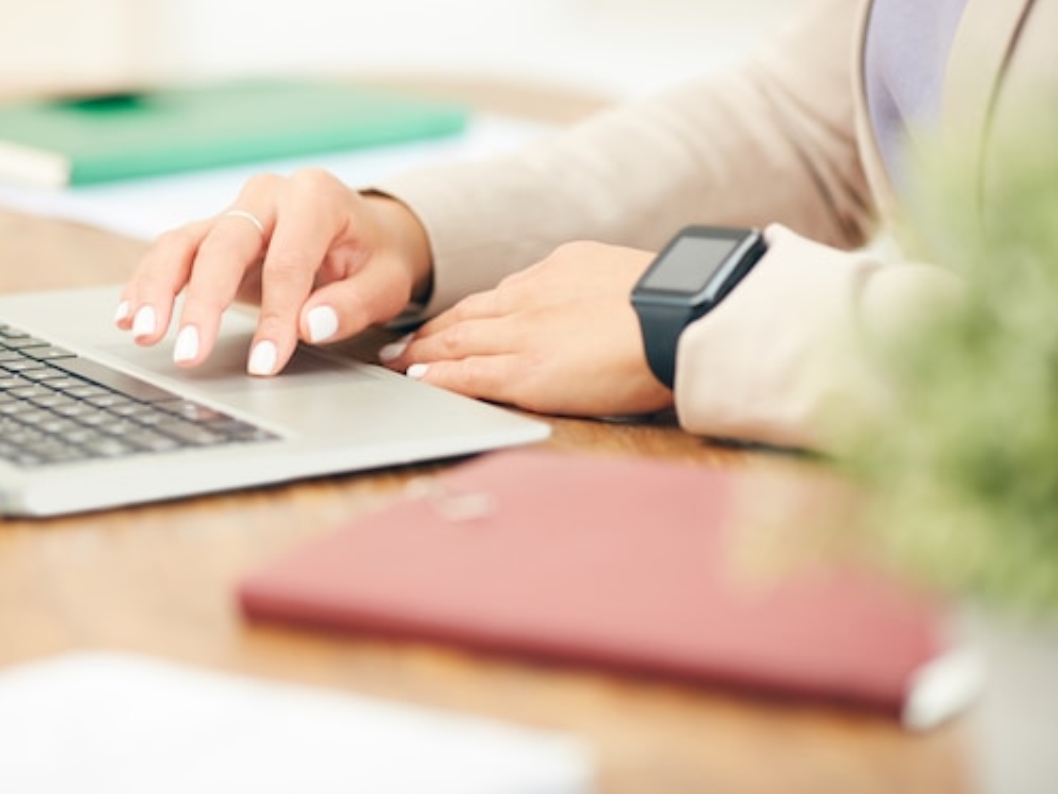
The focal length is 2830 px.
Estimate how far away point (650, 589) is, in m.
0.936
